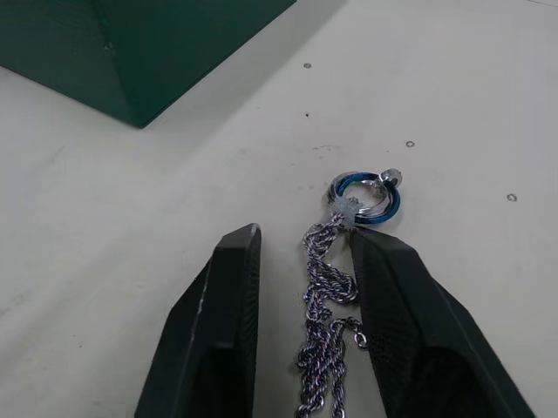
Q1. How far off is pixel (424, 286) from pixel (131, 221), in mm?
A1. 87

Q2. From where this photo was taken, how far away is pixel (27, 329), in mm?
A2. 90

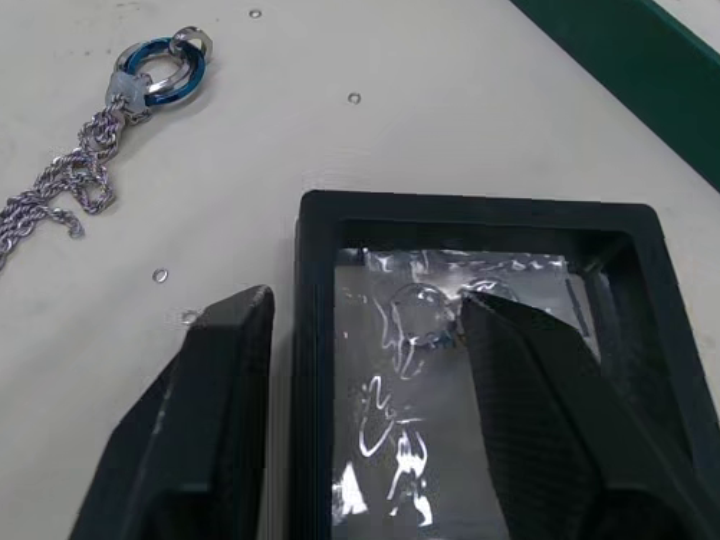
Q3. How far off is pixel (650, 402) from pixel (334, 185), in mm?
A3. 74

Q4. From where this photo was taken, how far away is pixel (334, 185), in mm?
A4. 126

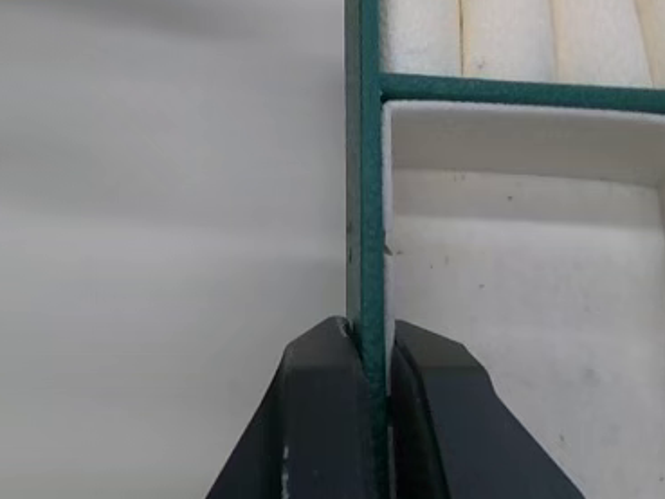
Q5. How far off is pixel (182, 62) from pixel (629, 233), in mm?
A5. 166

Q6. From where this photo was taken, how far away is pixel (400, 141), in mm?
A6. 119

